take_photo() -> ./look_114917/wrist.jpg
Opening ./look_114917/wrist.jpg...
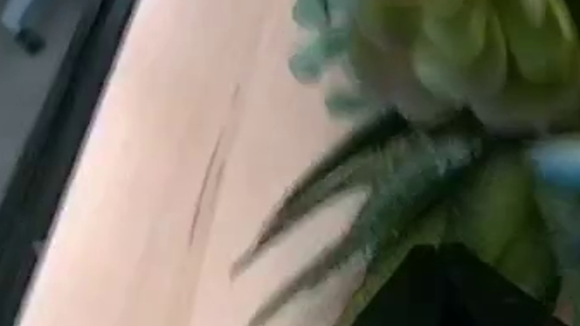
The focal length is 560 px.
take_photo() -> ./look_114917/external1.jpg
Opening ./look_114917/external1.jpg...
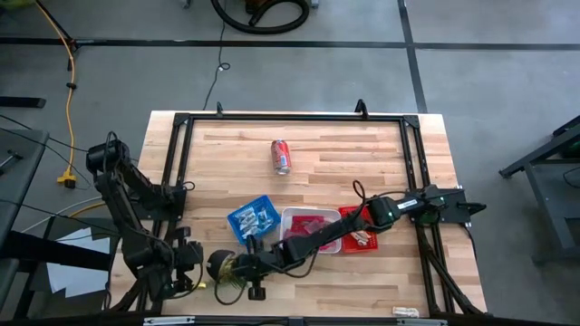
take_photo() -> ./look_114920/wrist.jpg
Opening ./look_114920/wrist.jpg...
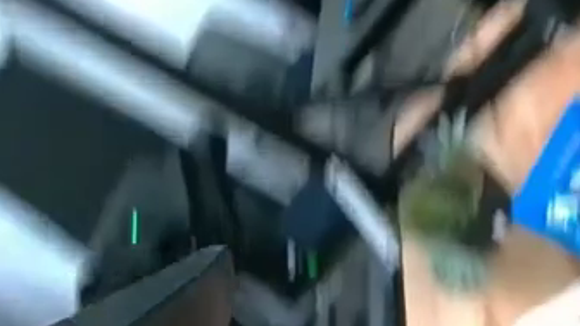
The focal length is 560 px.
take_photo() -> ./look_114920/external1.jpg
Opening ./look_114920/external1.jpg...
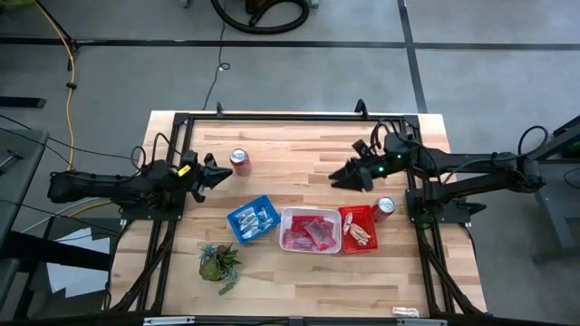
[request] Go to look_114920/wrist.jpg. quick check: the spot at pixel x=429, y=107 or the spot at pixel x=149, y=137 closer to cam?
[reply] The spot at pixel x=429, y=107 is nearer.
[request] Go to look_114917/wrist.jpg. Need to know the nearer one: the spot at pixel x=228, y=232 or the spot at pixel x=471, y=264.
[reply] The spot at pixel x=471, y=264 is nearer the lens.
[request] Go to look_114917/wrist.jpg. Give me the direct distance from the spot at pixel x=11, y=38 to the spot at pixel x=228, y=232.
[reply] Around 163.5 centimeters, point to point.
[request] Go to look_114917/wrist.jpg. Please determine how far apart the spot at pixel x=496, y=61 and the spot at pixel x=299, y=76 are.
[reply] Best guess: 9.5 centimeters.
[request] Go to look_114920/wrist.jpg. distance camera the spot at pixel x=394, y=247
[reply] It's 70.8 centimeters away.
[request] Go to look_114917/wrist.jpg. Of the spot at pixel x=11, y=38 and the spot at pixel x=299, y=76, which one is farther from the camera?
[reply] The spot at pixel x=11, y=38 is farther.
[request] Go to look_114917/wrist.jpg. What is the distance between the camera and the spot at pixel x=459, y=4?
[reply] I'd say 8.4 centimeters.
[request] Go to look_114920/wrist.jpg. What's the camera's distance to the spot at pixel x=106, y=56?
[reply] Close to 67.2 centimeters.
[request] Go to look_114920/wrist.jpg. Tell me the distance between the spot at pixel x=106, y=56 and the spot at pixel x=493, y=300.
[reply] Straight line: 49.4 centimeters.
